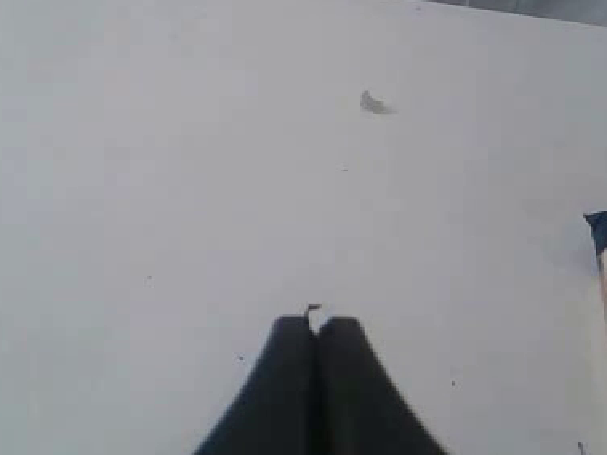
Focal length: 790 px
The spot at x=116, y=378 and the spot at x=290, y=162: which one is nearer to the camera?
The spot at x=116, y=378.
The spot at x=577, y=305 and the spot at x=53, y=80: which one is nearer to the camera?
The spot at x=577, y=305.
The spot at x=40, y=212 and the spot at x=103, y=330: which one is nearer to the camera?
The spot at x=103, y=330.
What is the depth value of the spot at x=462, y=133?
0.510 meters.
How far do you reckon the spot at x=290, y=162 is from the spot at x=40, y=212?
0.141 meters.
